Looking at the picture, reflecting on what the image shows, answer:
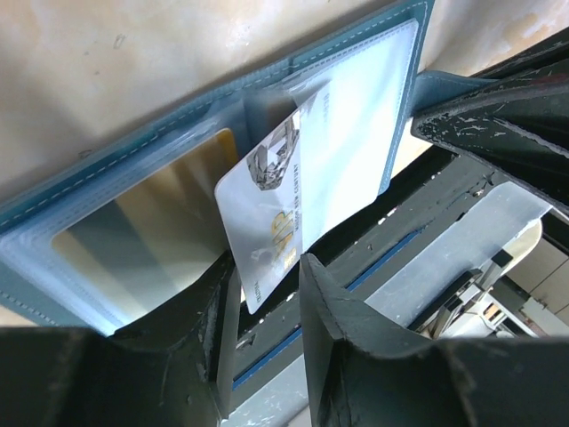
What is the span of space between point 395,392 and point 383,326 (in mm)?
34

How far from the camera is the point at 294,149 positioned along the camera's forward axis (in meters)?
0.121

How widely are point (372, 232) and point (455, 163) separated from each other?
0.076m

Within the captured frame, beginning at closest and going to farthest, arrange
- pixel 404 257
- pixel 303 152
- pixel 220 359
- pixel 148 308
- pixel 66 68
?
pixel 66 68
pixel 220 359
pixel 303 152
pixel 148 308
pixel 404 257

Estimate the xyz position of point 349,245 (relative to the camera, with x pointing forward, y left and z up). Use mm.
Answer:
(250, -42, -21)

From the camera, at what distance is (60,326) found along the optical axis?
0.126 meters

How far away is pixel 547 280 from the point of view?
3959mm

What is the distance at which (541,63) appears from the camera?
140 millimetres

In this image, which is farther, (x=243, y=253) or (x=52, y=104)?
(x=243, y=253)

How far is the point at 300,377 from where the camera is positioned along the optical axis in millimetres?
413

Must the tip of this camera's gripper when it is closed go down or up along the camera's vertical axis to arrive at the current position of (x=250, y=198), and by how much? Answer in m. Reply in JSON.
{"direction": "up", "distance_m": 0.024}

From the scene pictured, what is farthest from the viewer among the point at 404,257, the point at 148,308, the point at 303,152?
the point at 404,257

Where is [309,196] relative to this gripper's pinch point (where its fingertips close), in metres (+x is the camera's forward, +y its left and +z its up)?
(0.002, -0.016, 0.026)

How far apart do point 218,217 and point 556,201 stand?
0.435ft

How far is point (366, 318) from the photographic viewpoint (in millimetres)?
87

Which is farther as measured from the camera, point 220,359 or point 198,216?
point 198,216

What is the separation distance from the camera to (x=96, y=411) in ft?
0.124

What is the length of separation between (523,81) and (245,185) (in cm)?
10.5

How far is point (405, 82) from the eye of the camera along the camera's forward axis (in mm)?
151

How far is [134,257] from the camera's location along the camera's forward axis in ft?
0.414

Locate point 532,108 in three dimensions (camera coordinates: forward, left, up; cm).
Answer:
(14.2, -9.0, 3.8)

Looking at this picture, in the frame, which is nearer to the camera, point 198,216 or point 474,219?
point 198,216

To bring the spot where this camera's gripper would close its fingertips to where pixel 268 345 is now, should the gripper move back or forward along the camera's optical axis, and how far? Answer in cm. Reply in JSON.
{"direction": "forward", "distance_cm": 13.1}

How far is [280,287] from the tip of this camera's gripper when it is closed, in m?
0.093

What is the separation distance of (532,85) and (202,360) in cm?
13.6

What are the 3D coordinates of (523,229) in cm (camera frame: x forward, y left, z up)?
(72.6, -44.1, -3.1)

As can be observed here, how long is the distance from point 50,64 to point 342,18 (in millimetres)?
82
